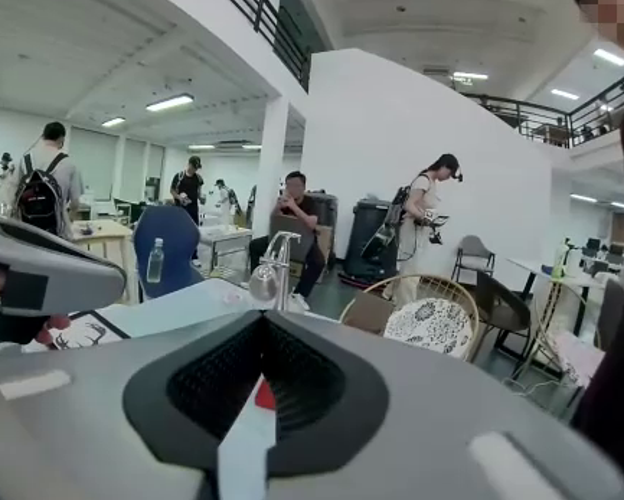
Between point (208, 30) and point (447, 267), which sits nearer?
point (208, 30)

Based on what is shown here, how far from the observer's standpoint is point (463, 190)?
2.701 m

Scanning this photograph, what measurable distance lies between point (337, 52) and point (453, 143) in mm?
2337

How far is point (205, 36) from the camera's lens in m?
1.162

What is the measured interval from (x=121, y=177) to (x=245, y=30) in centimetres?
476.5

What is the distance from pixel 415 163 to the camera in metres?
2.804

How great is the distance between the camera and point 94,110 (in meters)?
2.636

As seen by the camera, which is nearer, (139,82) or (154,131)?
(139,82)

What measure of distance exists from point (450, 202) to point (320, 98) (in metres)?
2.493

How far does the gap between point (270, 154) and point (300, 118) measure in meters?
1.121

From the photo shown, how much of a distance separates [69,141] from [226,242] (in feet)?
17.974

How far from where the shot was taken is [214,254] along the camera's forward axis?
80.13 inches

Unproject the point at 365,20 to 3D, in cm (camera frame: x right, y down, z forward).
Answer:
(169.8, -557.2, 372.4)

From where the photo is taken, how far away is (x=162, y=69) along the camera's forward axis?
182.6 cm

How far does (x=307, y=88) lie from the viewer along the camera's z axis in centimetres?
325.6

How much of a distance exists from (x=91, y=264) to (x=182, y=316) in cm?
49.3

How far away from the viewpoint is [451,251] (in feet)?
9.381

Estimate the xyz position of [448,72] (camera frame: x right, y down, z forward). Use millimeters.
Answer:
(4268, -4778, 4720)

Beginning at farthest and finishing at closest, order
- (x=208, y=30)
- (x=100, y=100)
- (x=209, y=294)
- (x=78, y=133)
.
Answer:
(x=78, y=133) > (x=100, y=100) > (x=208, y=30) > (x=209, y=294)

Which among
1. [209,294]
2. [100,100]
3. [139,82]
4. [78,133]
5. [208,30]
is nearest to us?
[209,294]

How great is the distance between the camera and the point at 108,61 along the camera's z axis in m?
1.373

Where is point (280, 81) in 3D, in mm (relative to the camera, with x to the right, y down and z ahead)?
(-327, -2136, 2248)
